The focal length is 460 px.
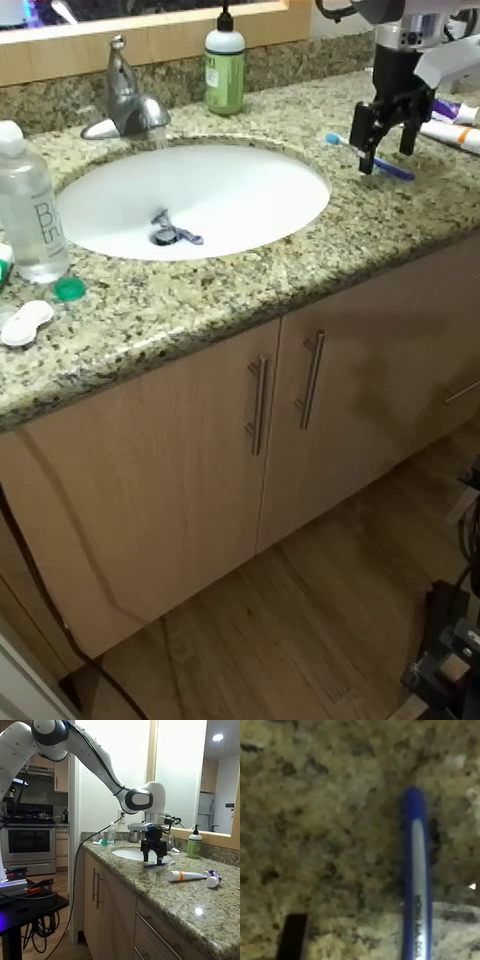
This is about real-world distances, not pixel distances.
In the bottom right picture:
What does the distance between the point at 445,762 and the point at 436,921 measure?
0.189ft

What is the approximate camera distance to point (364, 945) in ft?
0.569

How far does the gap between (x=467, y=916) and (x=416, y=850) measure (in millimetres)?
35

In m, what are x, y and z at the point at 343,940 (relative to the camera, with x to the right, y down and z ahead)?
(-0.007, 0.039, 0.173)

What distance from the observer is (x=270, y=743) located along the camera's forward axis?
0.157 meters

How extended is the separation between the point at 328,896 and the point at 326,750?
5.3cm

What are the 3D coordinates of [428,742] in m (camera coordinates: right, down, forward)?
(0.022, -0.032, 0.154)

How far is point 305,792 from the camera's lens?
0.160m

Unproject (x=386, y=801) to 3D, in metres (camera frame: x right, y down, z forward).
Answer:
(0.009, -0.013, 0.160)

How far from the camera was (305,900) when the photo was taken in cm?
17.0

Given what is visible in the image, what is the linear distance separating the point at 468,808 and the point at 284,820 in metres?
0.064

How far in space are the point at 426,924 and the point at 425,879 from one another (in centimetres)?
1.6

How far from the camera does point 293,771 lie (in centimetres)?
15.9

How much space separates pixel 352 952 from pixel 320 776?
6.8 cm

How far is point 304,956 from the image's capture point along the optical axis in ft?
0.435

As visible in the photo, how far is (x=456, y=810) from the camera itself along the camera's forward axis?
0.523ft

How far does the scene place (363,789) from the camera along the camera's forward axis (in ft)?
0.522

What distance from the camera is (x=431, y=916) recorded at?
16.1cm
